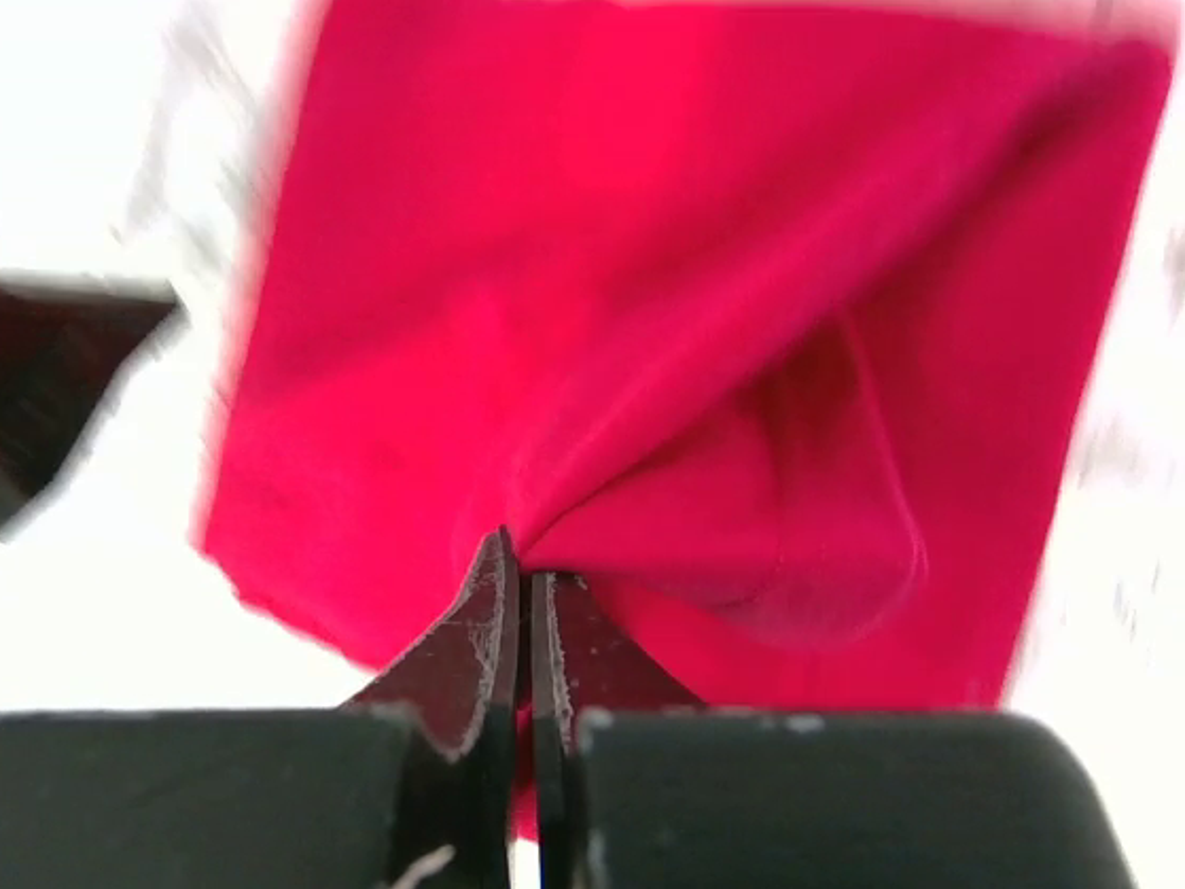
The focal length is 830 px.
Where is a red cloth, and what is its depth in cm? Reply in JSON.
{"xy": [711, 295], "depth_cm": 20.4}
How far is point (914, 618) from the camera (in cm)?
20.3
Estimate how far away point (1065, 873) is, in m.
0.030
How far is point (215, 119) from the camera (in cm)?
29.8
